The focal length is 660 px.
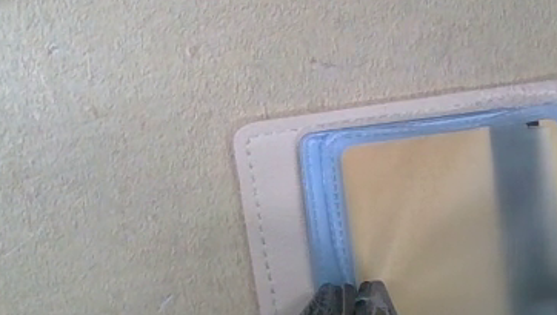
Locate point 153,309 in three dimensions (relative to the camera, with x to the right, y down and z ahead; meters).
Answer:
(-0.027, 0.034, 0.154)

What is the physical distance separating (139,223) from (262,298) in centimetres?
3.3

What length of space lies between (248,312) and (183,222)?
0.086 feet

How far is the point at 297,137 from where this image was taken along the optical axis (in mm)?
153

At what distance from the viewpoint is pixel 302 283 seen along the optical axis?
15.7 cm

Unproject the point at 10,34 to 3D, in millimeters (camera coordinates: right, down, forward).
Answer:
(-53, -25, 145)

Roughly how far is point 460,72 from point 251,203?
0.192 feet

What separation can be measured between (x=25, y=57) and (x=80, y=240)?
39mm

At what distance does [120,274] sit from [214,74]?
4.9 centimetres

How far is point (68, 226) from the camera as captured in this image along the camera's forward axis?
0.15 meters

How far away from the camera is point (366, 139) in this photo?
15.4cm

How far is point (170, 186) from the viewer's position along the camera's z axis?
0.496ft

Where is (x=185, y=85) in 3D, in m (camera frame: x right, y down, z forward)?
(-0.019, -0.015, 0.149)

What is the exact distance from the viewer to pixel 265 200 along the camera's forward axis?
15.4cm

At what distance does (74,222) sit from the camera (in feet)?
0.49

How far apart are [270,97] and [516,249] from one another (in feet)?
0.23

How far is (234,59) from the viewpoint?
150 millimetres

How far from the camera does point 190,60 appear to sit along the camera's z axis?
149 mm
